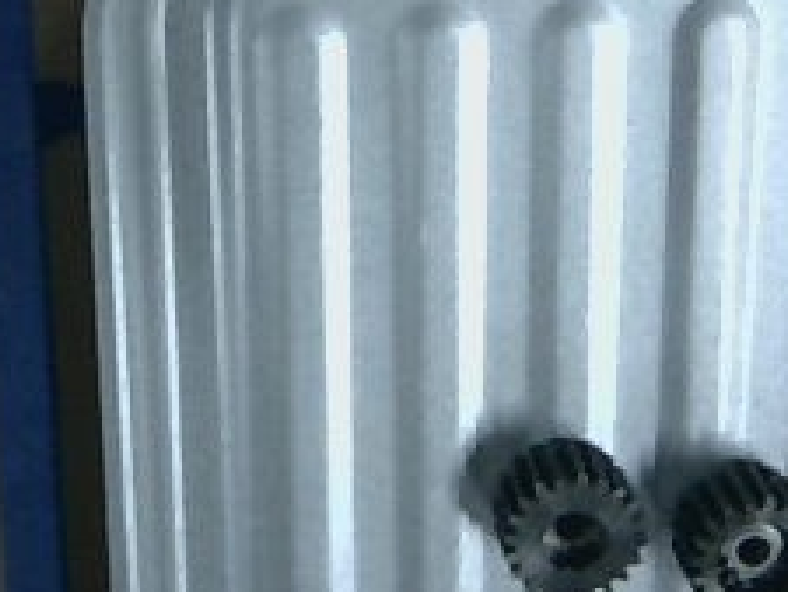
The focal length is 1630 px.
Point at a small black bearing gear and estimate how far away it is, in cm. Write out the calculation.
Pixel: (565, 506)
Edge pixels: (500, 546), (634, 492)
Size in pixels = √((634 − 500)² + (546 − 492)²) = 144 px
True size ≈ 2.2 cm
Distance = focal length × true size ÷ size in pixels = 1630 × 2.2 ÷ 144 = 24.9 cm
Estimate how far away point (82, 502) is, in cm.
25.8
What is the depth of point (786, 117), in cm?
24.4
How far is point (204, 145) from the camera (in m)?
0.240
